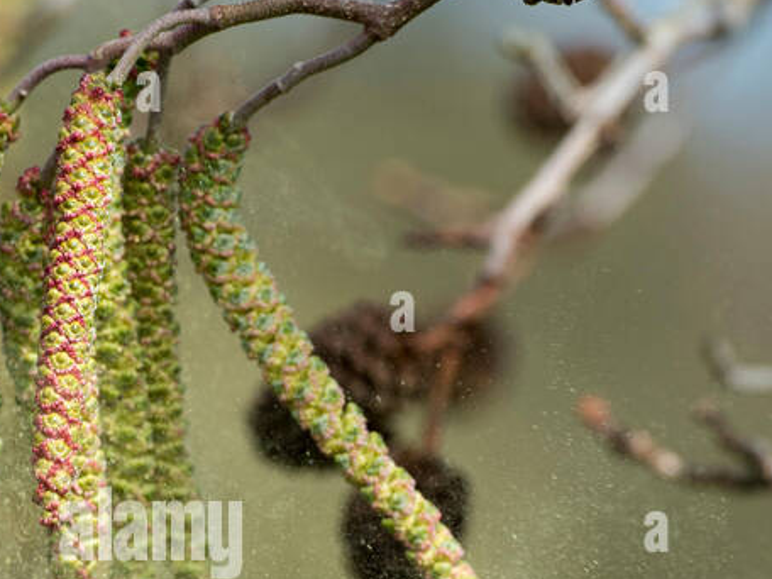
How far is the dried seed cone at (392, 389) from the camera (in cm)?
68.8
